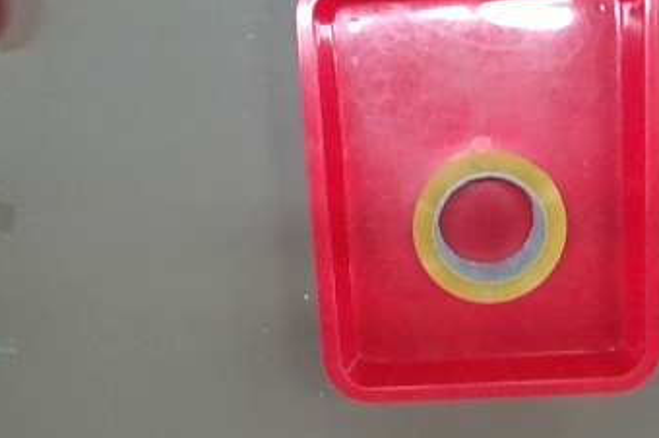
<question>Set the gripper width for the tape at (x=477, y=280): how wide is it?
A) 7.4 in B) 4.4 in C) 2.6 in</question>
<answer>B) 4.4 in</answer>
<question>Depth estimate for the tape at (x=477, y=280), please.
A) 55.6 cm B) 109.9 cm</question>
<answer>A) 55.6 cm</answer>
